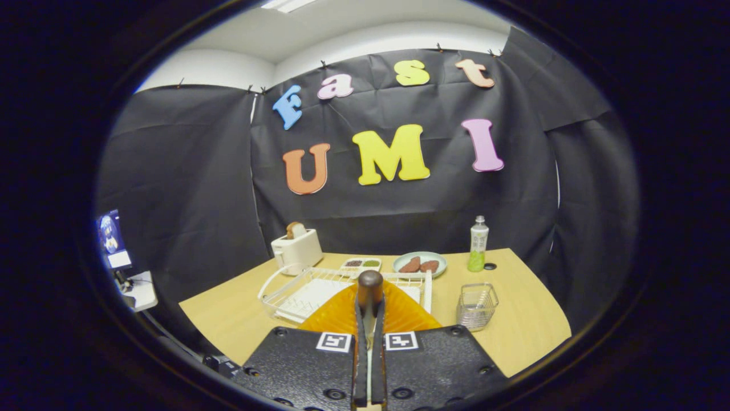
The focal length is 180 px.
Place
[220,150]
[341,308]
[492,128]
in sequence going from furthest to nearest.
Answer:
[220,150]
[492,128]
[341,308]

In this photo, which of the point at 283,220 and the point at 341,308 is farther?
the point at 283,220

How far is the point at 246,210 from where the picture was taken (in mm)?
1023

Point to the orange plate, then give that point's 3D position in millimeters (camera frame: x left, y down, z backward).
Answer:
[342,317], at (16, 71, -88)

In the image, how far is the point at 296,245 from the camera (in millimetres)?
667

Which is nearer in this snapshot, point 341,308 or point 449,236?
point 341,308

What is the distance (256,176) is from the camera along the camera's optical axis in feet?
3.469

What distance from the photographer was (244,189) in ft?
3.314

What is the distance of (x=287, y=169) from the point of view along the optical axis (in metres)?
1.017

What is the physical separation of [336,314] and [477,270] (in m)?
0.608

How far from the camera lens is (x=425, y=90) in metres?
0.756

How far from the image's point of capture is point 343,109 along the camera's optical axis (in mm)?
879

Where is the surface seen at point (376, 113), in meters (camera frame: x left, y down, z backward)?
(-0.034, -0.585, -0.845)

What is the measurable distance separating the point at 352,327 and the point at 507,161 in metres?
0.994

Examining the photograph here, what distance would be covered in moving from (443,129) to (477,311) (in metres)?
0.869

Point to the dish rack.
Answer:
(285, 291)

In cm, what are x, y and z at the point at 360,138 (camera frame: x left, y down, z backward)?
(5.2, -42.5, -88.6)

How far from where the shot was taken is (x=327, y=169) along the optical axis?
95.4 cm

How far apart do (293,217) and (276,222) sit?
15.5 cm
